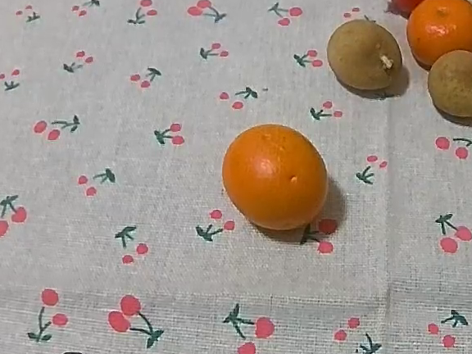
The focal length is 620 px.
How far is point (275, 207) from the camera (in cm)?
19.3
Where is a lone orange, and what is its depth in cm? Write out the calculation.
Position in the image: (274, 176)
Edges: (239, 135), (314, 222)
Apparent span = sqrt((314 - 239)^2 + (222 - 135)^2) = 115 px
True span: about 3.7 cm
Depth = focal length * true span / apparent span = 620 * 3.7 / 115 = 19.9 cm
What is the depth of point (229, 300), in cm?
19.7
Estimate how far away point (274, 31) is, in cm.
26.5
